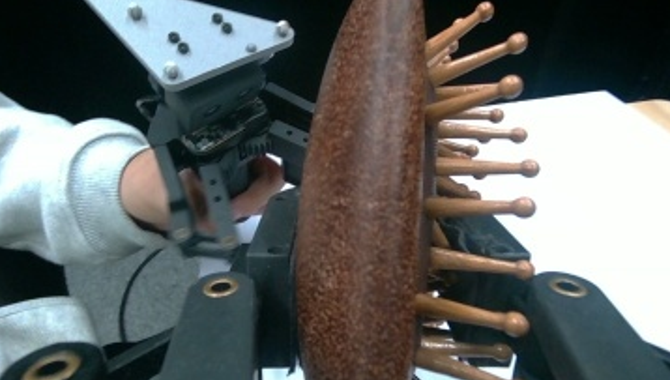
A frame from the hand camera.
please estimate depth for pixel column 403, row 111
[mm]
Roughly 64 mm from the viewpoint.
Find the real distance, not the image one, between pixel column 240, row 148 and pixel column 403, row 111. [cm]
Straight line: 17.0 cm.
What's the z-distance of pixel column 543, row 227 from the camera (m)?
0.342 m from the camera.
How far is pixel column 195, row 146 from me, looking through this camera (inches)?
Pixel column 195, row 146 sits about 8.1 in away.
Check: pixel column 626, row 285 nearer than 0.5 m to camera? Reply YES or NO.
YES.
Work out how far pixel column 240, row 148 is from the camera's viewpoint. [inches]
It's 8.7 in away.
